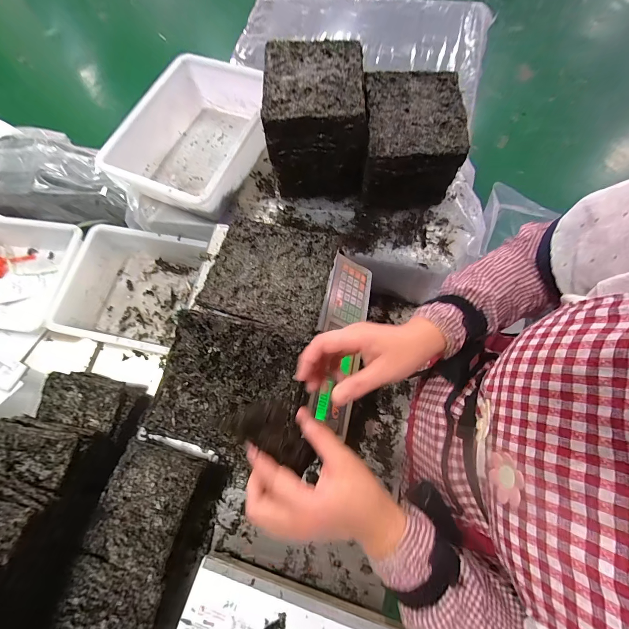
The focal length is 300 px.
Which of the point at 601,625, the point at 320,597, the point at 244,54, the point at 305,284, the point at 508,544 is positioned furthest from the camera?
the point at 244,54

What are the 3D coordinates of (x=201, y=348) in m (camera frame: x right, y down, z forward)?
(-0.161, 0.048, 0.430)

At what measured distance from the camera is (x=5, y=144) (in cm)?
81.6

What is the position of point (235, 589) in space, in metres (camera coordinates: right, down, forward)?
(-0.148, 0.513, 0.566)

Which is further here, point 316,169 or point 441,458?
point 316,169

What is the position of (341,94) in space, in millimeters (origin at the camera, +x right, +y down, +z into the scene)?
(46, -380, 524)

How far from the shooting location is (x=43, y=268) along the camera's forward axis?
2.728 ft

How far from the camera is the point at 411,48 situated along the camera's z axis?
0.91 m

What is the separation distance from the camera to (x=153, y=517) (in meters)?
0.57

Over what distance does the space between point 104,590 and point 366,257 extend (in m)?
0.80

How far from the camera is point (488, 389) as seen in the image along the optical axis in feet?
1.01

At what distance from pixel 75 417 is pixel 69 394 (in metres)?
0.05

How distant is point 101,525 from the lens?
0.58 m

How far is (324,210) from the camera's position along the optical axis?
68.2 cm

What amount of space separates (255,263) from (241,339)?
0.16 m

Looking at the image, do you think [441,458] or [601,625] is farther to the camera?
[441,458]

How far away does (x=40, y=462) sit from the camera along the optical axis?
57.0 centimetres

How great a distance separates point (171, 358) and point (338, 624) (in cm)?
56.5

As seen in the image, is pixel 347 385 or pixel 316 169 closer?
pixel 347 385

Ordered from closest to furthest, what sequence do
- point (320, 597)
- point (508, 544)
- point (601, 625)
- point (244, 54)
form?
point (601, 625) < point (508, 544) < point (320, 597) < point (244, 54)

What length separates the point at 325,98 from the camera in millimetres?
521

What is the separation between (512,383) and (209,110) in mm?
898

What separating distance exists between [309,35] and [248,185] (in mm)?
746
